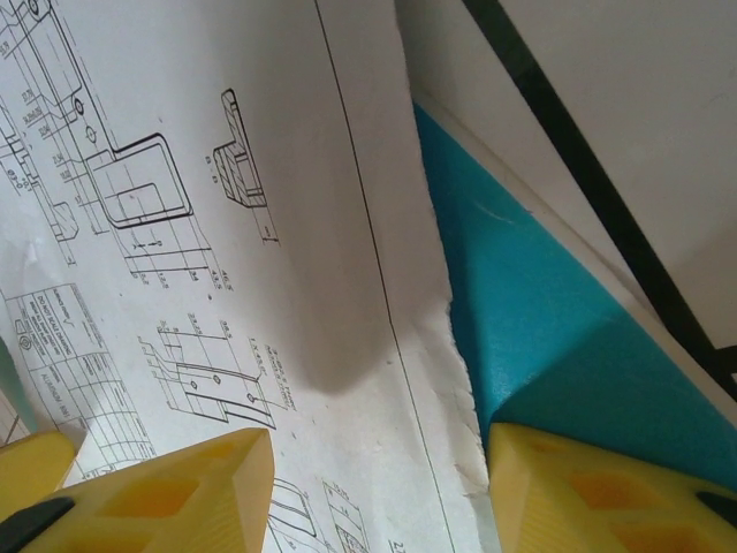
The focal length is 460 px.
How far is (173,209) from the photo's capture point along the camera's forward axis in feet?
0.387

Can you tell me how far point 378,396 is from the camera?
0.100 m

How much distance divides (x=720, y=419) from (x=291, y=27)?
9.0 cm

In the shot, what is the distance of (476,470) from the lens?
93mm

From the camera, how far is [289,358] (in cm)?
11.7

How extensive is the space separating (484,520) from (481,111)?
0.268 feet

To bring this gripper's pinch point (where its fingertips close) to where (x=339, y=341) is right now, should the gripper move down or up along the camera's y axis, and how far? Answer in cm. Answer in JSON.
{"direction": "up", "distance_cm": 2.1}

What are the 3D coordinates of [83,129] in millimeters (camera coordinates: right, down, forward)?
(-80, -43, 127)

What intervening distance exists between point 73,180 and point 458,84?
130 mm

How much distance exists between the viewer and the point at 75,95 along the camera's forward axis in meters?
0.123

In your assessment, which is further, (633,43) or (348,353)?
(348,353)

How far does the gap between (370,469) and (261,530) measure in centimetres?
3.3

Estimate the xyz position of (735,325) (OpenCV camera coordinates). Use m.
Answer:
(0.049, 0.006, 0.060)

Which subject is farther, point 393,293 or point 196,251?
point 196,251

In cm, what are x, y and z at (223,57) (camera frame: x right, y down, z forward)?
(-2.8, -4.4, 8.8)

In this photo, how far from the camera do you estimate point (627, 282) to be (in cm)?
6.6

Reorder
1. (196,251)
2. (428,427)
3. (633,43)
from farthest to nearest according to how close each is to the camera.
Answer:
(196,251) > (428,427) > (633,43)

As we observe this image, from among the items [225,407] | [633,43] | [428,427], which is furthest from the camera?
[225,407]

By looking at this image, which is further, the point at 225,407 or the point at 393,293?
the point at 225,407

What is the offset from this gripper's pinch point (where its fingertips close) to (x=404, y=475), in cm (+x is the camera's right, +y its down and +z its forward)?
(0.6, 1.0, 1.2)

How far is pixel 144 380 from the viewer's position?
0.556 feet

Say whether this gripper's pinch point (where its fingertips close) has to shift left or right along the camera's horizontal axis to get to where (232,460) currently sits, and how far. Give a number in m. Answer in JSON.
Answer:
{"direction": "left", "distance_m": 0.024}

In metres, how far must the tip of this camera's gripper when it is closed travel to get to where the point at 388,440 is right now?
0.011

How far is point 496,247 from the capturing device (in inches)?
2.95

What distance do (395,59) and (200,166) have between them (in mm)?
57

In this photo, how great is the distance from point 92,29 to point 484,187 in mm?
101

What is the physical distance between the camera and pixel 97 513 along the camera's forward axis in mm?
60
